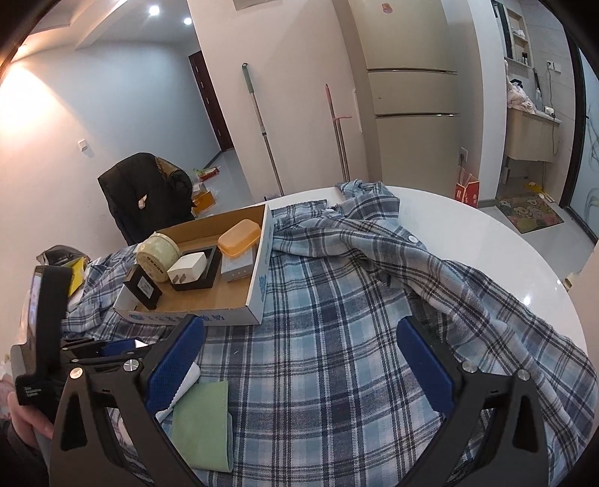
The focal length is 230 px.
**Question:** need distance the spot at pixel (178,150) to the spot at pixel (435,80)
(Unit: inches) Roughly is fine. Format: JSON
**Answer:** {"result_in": 122}

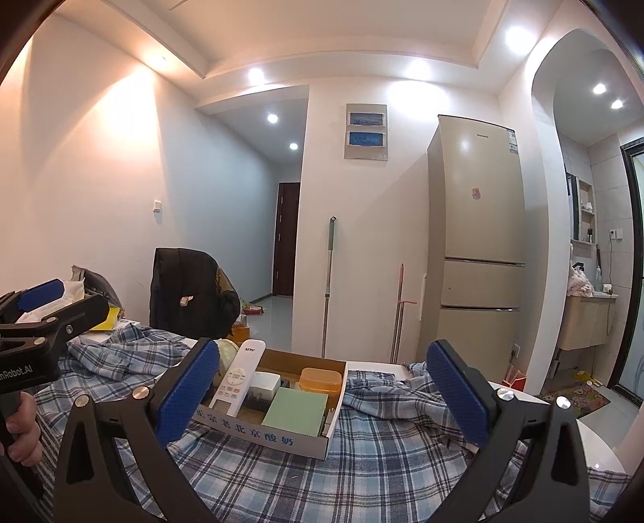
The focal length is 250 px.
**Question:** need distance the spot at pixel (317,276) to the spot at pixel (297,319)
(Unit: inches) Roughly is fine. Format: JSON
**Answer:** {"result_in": 14}

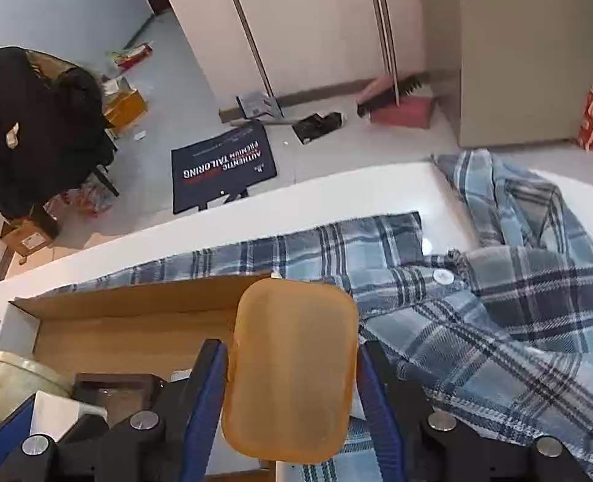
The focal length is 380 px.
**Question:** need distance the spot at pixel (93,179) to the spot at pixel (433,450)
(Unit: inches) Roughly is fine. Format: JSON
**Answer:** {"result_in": 72}

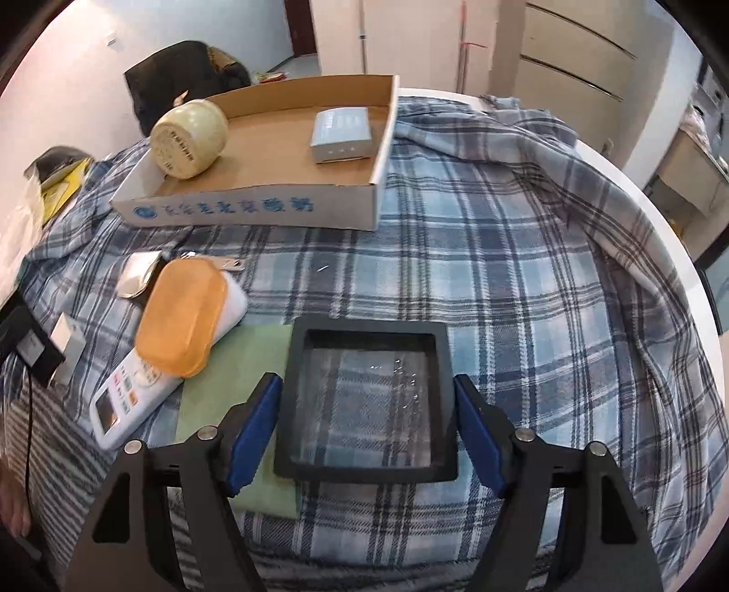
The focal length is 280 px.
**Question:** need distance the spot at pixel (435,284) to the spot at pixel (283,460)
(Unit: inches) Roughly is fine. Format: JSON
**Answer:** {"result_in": 5}

